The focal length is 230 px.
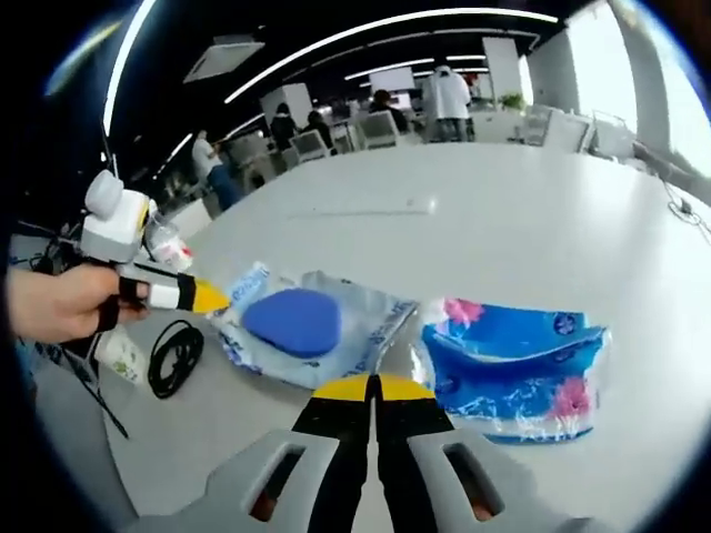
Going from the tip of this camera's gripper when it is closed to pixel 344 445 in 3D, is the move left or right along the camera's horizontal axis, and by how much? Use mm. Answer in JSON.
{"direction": "left", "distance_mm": 18}

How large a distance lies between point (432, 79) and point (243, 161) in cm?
385.4

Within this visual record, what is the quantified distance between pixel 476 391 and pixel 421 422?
0.082 meters

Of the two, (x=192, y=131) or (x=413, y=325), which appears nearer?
(x=413, y=325)

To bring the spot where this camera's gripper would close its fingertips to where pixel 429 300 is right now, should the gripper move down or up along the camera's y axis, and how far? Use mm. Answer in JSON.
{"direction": "up", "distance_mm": 29}

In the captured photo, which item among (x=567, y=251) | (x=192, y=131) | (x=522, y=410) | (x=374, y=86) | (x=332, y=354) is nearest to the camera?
(x=522, y=410)

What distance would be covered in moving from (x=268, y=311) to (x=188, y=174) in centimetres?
521.6

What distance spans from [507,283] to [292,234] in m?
0.335

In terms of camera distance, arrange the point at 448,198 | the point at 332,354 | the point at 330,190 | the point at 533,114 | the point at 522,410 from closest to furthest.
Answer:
the point at 522,410
the point at 332,354
the point at 448,198
the point at 330,190
the point at 533,114

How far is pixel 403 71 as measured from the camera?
7.559 feet

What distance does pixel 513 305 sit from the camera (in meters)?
0.176

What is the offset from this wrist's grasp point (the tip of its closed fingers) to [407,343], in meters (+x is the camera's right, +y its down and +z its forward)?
(0.013, -0.010, 0.013)

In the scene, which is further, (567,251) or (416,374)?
(567,251)

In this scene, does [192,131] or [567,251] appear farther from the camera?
[192,131]

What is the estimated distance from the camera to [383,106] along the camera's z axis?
7.174 ft

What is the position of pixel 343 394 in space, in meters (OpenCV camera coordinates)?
(-0.010, 0.050, 0.085)

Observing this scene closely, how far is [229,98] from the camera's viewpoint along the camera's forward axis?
3.300m

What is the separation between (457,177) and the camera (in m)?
0.440

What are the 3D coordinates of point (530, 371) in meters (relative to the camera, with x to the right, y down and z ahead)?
(0.105, 0.065, 0.116)

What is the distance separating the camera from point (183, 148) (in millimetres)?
3191

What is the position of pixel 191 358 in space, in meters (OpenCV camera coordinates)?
(-0.200, 0.098, 0.196)

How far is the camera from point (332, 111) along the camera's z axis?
3166mm

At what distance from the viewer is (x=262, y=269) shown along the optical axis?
272 millimetres

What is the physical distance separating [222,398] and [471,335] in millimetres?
225

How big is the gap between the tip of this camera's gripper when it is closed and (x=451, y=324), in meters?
0.066

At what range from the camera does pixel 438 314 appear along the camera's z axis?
0.507 feet

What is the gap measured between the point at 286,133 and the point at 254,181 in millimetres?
1606
